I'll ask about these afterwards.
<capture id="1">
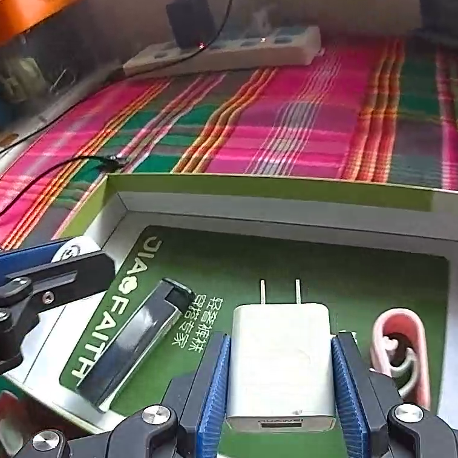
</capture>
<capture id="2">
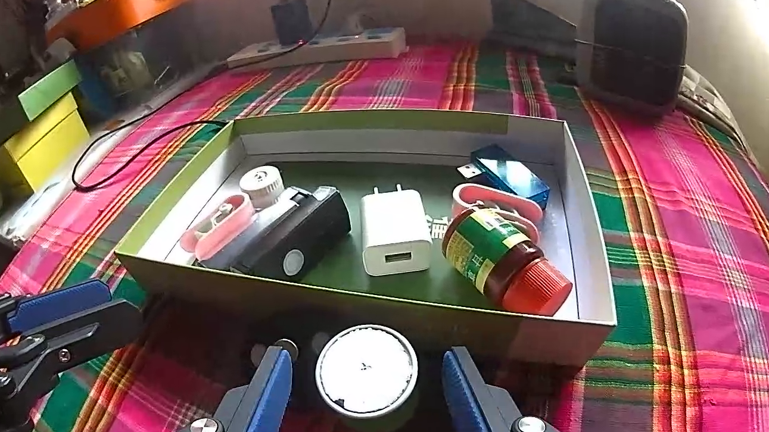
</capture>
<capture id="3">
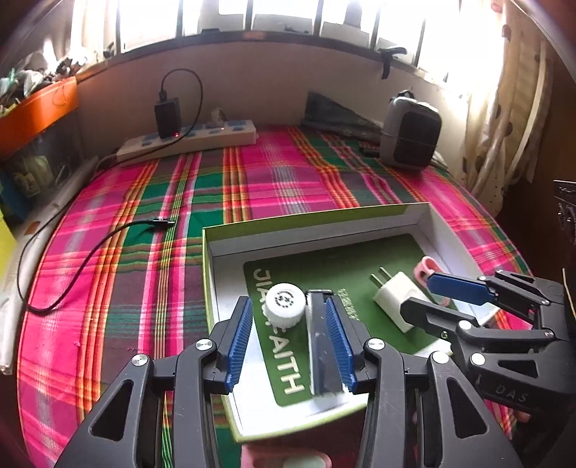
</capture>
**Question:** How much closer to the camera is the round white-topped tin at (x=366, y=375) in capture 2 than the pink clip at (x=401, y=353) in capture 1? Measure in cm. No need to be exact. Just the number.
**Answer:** 3

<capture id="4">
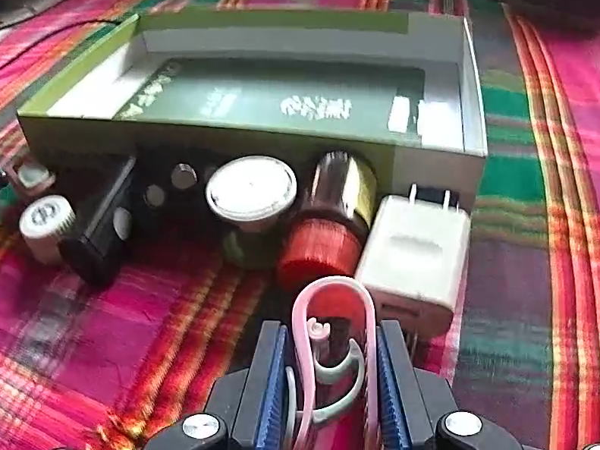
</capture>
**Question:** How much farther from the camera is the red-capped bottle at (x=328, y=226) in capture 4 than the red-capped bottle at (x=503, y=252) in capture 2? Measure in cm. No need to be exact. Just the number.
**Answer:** 2

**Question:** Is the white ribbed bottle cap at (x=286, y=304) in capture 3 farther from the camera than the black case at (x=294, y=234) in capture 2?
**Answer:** nope

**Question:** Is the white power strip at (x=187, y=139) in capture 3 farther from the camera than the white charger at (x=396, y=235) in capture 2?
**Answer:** yep

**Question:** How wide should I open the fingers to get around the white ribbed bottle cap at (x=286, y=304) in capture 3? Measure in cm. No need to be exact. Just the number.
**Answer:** 3

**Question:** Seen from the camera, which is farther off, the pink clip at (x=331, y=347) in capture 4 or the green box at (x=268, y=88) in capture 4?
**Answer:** green box

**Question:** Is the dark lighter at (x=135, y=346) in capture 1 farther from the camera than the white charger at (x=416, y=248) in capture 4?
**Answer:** yep

